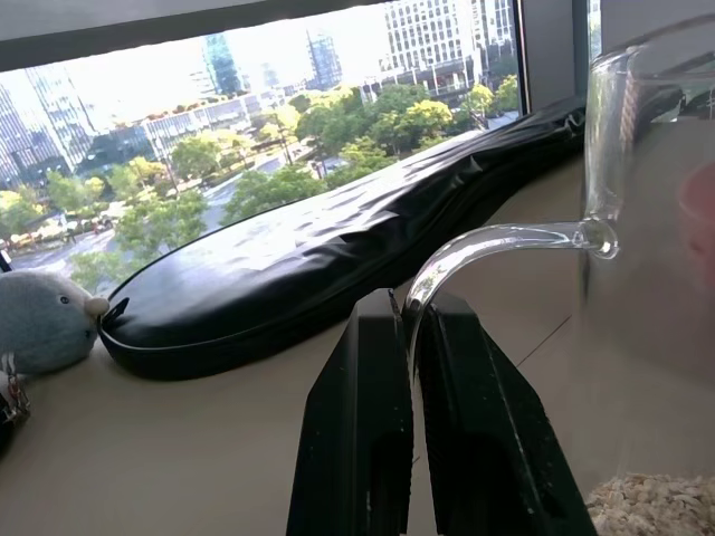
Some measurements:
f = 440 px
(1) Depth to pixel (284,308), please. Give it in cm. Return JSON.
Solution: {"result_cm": 35.8}
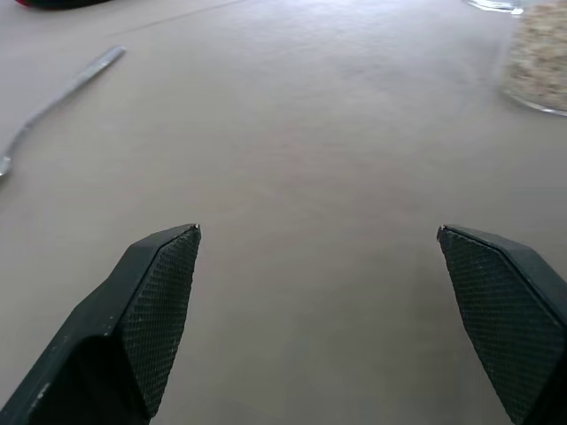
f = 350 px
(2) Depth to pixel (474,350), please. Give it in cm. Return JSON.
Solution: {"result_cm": 8.4}
